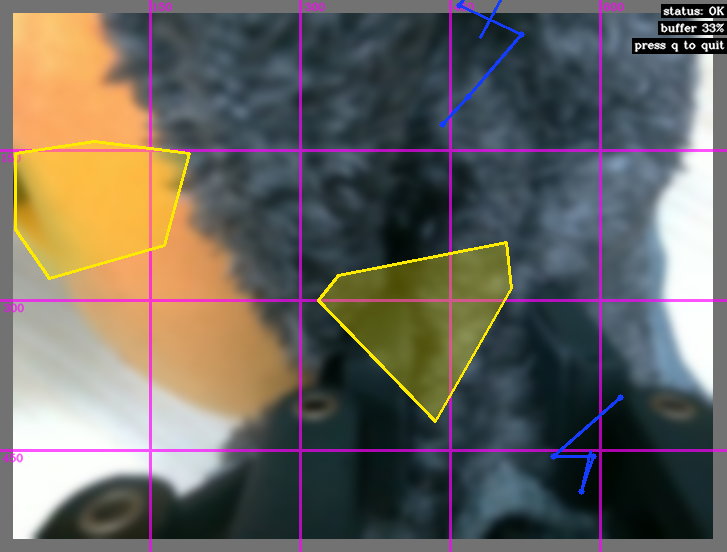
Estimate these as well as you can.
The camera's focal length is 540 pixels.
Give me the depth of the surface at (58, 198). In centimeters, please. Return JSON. {"answer_cm": 9.0}
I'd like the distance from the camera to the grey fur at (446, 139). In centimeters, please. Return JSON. {"answer_cm": 8.7}
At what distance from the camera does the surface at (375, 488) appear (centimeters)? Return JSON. {"answer_cm": 7.3}
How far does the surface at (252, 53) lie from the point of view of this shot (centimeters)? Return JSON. {"answer_cm": 6.3}
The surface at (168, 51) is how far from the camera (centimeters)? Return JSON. {"answer_cm": 6.4}
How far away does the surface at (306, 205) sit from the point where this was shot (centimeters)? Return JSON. {"answer_cm": 7.2}
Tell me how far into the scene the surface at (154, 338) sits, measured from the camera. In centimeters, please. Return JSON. {"answer_cm": 9.5}
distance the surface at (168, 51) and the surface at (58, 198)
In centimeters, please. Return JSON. {"answer_cm": 3.9}
